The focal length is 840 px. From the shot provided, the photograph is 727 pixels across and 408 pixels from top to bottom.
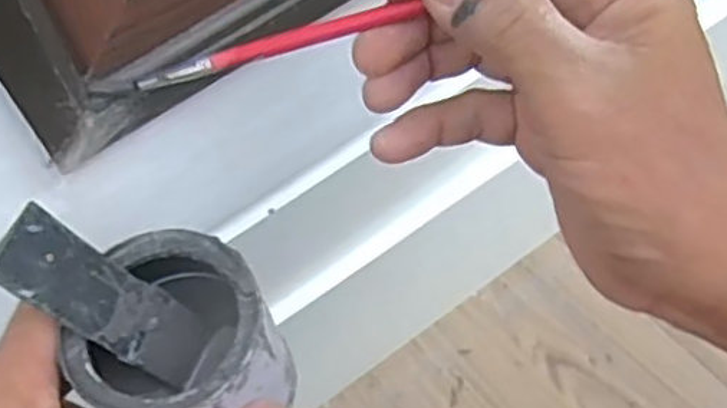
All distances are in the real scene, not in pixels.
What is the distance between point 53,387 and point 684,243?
7.61 inches

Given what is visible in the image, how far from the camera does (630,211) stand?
0.234 m

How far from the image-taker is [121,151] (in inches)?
13.45

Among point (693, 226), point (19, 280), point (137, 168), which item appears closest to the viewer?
point (693, 226)

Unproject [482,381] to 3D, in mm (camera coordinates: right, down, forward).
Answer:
(95, 143, 668)

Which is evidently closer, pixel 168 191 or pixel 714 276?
pixel 714 276

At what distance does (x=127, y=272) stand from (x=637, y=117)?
0.170 meters

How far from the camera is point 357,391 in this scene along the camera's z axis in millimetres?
664

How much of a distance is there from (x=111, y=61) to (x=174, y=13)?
2.9cm

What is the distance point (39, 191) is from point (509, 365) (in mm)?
452

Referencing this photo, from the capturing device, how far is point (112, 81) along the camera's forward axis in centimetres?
29.7

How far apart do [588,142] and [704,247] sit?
4.4 centimetres

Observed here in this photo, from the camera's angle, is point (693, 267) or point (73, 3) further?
point (73, 3)

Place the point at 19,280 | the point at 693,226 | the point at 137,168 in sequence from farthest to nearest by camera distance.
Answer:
1. the point at 137,168
2. the point at 19,280
3. the point at 693,226

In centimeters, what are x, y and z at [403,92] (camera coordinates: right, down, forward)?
(1.3, -3.7, 28.7)

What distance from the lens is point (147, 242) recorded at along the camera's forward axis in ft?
0.942

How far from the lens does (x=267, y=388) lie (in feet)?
0.946

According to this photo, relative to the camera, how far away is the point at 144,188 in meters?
0.356

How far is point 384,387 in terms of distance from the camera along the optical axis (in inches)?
26.20

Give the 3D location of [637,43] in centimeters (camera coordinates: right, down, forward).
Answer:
(7.6, -4.4, 23.8)

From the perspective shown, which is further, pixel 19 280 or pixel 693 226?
pixel 19 280

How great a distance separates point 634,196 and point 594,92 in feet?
0.100

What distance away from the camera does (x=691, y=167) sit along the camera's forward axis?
0.231 meters
